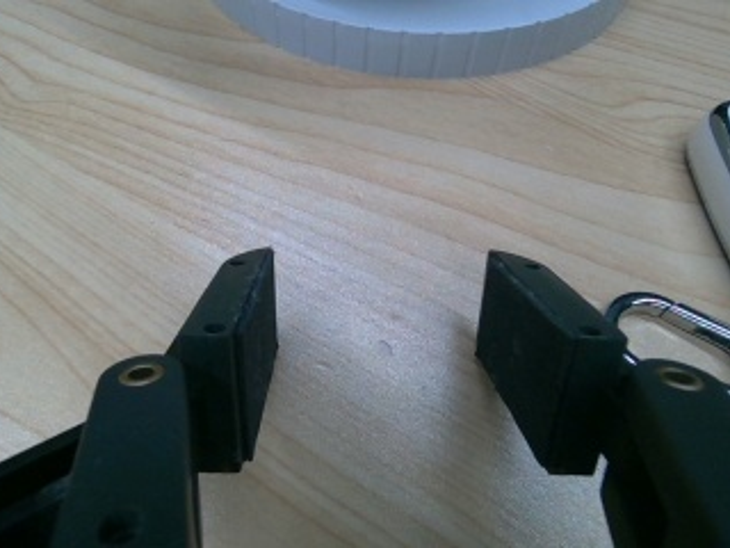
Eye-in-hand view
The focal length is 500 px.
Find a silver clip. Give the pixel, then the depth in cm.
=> <701, 332>, 11.3 centimetres
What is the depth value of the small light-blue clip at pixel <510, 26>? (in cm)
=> This photo doesn't show any small light-blue clip.
